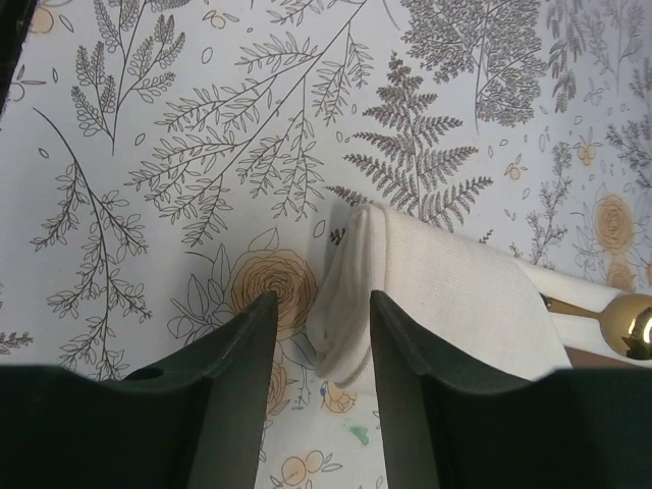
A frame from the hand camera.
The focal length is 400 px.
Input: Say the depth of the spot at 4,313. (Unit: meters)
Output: 0.140m
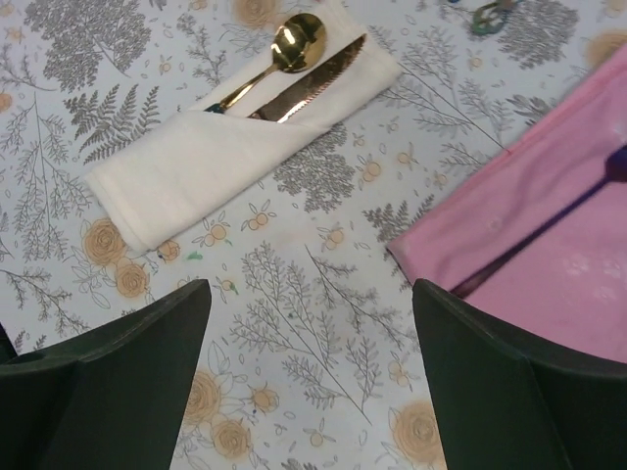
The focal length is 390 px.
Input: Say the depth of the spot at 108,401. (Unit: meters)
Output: 0.077m
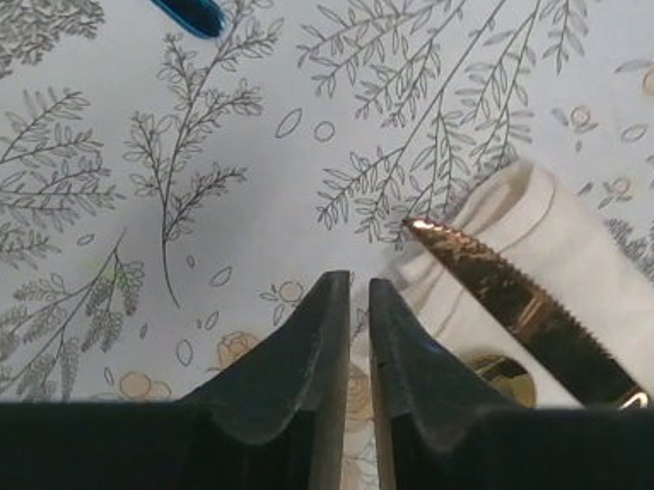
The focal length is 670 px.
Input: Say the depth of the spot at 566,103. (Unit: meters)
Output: 0.208m
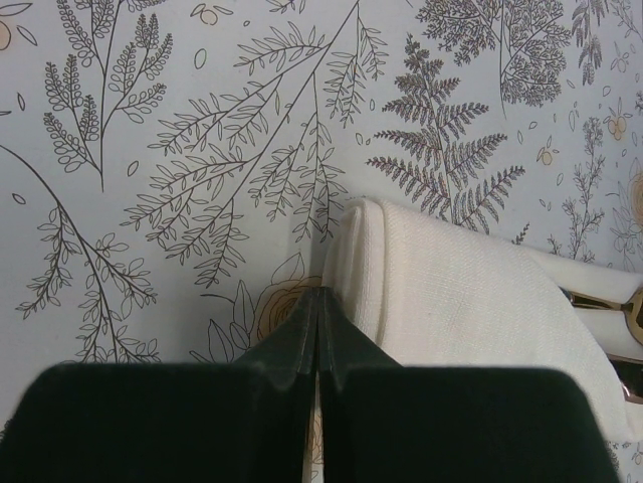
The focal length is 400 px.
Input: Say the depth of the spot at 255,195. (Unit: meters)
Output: 0.148m
